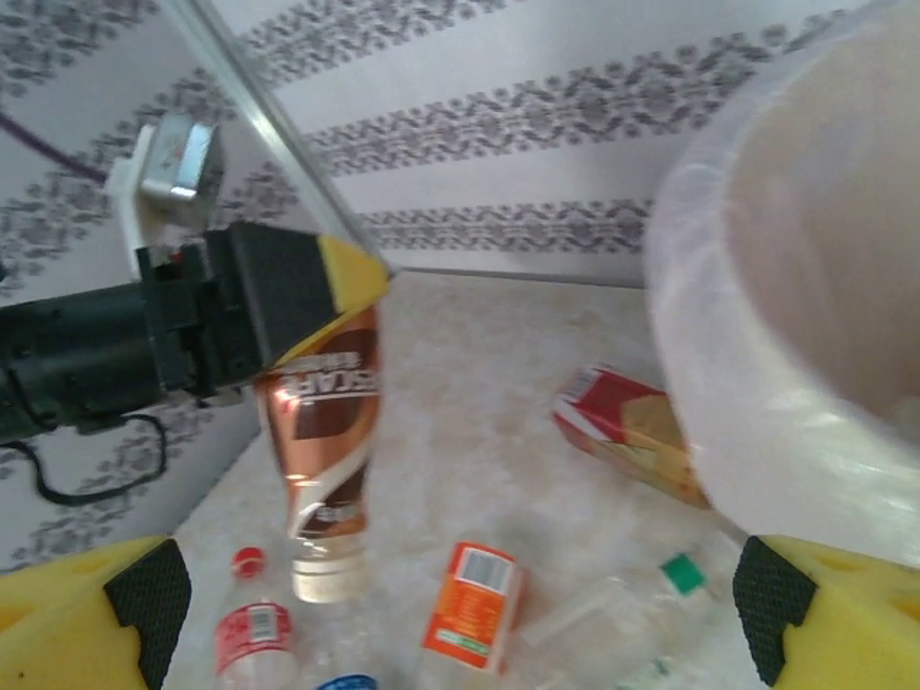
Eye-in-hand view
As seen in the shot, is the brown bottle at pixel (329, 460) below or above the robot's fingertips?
Above.

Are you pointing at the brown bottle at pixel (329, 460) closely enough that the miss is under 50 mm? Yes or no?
No.

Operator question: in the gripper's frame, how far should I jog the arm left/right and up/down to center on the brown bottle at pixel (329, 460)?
58 mm to the left; 81 mm down.

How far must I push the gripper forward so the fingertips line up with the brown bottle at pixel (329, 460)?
137 mm.

